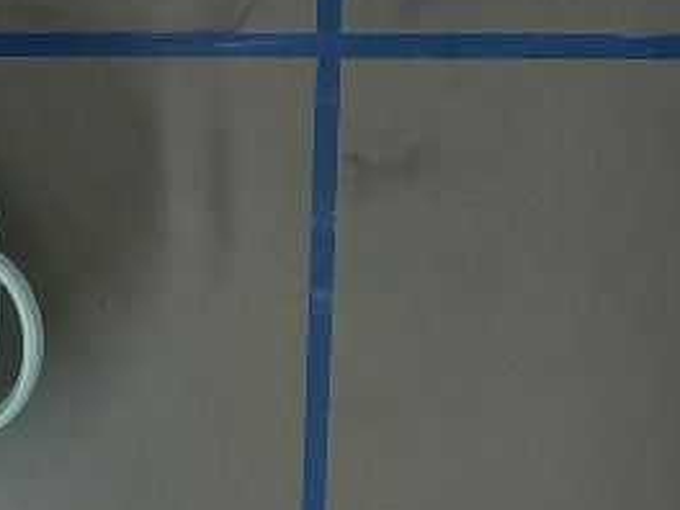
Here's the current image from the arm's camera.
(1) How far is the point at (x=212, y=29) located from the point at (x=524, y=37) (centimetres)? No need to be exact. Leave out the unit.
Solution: 12
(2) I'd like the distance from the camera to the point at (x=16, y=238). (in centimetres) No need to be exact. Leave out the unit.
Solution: 49
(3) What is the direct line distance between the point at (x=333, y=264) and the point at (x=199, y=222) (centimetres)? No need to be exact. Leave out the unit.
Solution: 6
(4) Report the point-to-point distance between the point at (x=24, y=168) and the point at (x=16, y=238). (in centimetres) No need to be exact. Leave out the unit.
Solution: 3
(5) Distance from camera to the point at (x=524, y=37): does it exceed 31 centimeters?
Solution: Yes.
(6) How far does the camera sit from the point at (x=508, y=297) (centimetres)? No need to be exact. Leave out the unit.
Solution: 50
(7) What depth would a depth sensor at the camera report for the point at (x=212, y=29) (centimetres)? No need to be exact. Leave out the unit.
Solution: 48
